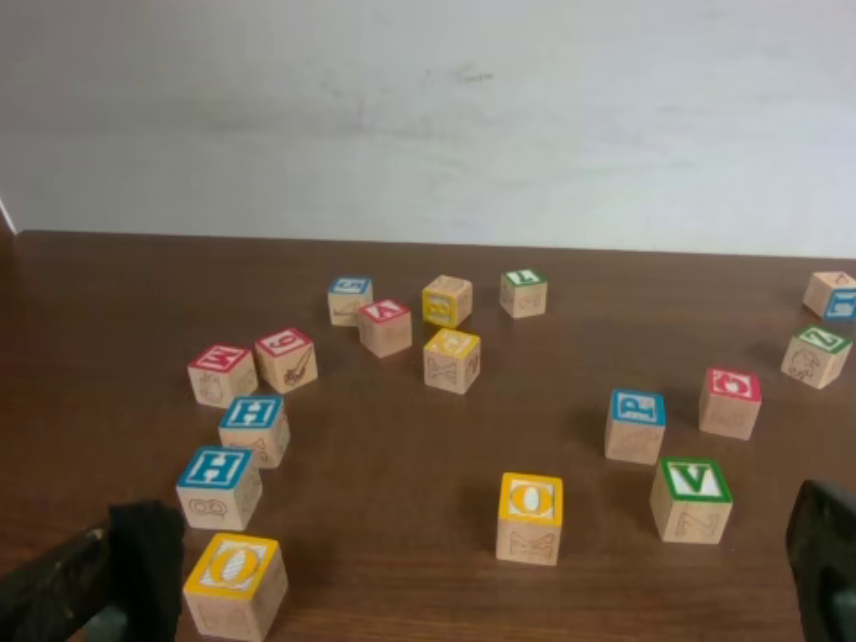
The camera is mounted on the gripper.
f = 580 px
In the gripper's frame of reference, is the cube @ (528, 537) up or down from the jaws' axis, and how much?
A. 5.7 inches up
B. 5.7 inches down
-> B. 5.7 inches down
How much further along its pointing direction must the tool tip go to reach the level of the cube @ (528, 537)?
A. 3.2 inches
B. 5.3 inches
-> B. 5.3 inches
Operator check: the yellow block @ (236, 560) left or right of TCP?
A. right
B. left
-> B. left
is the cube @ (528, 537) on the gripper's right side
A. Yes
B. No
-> A. Yes
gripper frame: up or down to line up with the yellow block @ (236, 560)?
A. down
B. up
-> A. down
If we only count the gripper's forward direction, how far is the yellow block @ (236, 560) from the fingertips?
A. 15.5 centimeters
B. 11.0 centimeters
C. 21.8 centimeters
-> B. 11.0 centimeters
